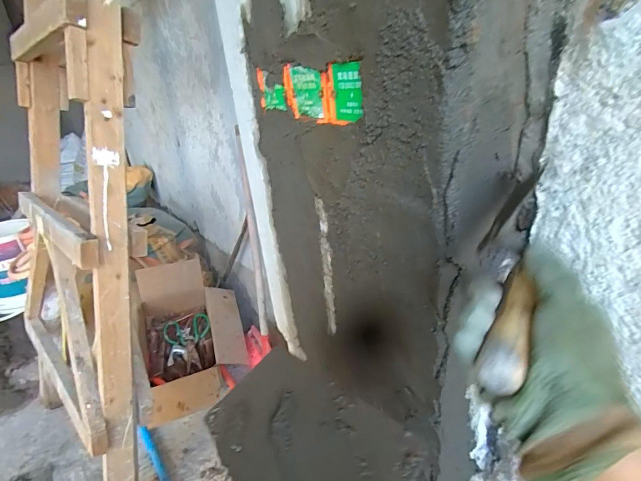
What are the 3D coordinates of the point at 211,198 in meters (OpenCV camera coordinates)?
(-0.365, -0.141, 1.214)

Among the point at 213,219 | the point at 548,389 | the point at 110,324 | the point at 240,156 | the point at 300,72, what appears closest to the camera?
the point at 548,389

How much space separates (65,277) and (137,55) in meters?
0.806

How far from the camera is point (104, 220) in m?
0.586

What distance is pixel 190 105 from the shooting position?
106.7 centimetres

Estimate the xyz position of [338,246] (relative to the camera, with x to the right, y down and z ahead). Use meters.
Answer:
(0.027, 0.010, 0.559)

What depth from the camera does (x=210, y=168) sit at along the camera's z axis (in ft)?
3.696

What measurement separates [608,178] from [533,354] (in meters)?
0.249

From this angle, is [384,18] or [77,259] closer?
[384,18]

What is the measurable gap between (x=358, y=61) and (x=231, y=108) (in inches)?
20.71

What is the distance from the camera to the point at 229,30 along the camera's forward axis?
0.604 meters

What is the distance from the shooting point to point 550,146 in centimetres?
39.0

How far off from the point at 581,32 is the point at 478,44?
10.5 cm

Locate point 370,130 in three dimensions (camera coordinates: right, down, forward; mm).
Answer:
(57, -126, 420)

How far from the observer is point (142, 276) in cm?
108.6

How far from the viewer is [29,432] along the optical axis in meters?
0.988

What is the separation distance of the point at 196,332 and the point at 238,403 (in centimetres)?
74.3

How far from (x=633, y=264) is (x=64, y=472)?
1.210 m

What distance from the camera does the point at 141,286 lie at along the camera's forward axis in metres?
1.085

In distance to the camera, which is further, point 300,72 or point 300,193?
point 300,193

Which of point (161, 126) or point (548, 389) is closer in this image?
point (548, 389)

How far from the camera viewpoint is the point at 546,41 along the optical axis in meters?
0.359

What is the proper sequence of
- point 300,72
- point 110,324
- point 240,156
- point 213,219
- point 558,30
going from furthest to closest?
point 213,219 > point 240,156 > point 110,324 > point 300,72 > point 558,30
